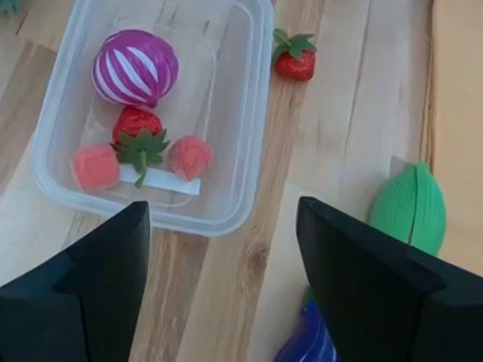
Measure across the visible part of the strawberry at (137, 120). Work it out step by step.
Actual size ≈ 2.7 cm
Opposite edges: (115, 126), (158, 116)
Size in the image = √((158 - 115)² + (126 - 116)²) = 44 px
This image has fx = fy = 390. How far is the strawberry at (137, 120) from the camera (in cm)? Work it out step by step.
Distance = focal length × actual size / size in the image = 390 × 2.7 / 44 = 23.9 cm
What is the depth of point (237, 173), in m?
0.23
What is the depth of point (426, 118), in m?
0.34
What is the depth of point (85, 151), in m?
0.23
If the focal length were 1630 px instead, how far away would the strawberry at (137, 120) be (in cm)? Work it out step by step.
Distance = focal length × actual size / size in the image = 1630 × 2.7 / 44 = 100.0 cm
